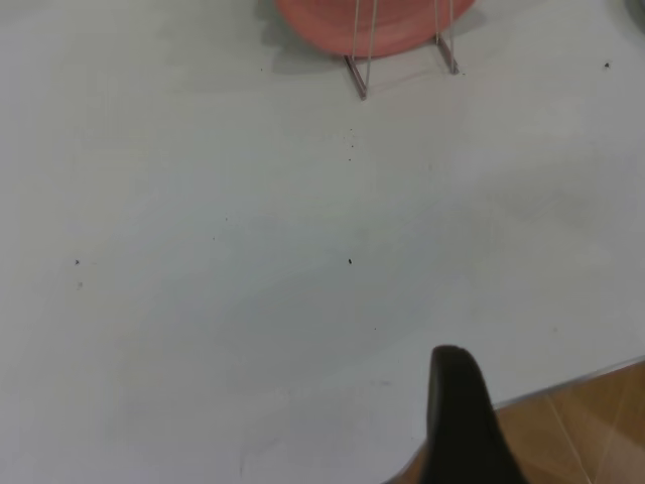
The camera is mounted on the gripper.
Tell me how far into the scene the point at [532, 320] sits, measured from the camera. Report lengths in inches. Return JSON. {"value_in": 17.4}
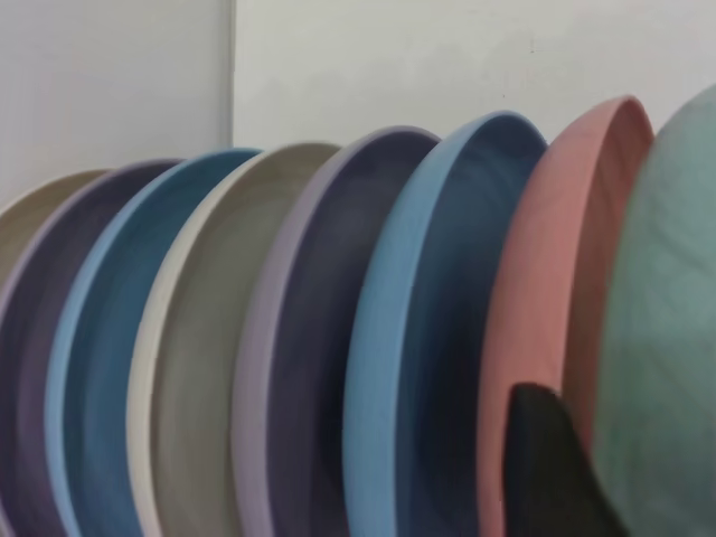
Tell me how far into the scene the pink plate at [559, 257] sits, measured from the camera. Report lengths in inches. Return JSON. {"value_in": 6.4}
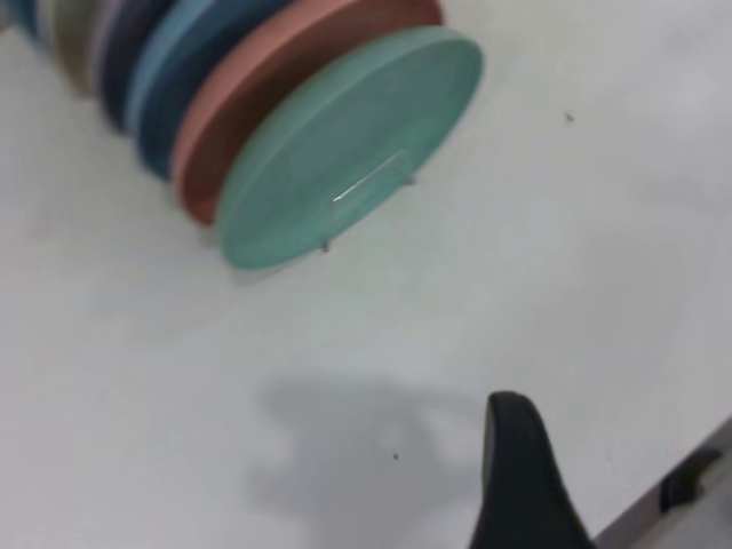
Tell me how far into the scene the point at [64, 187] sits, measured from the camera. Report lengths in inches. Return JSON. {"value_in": 21.0}
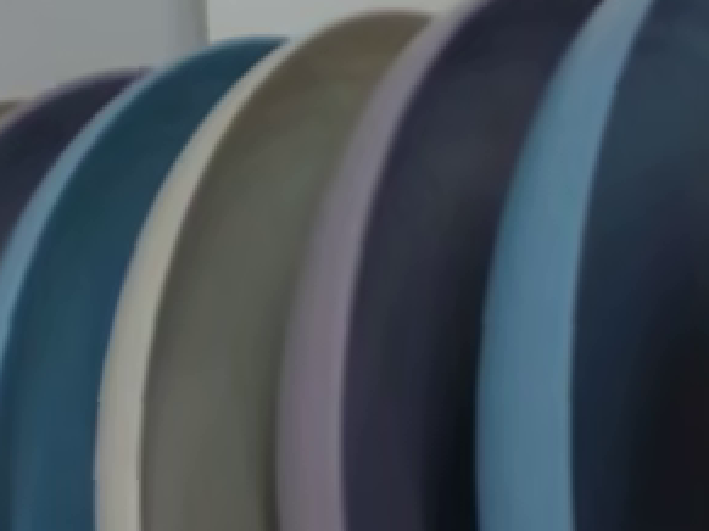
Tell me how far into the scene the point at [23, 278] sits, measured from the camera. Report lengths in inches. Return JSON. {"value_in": 11.2}
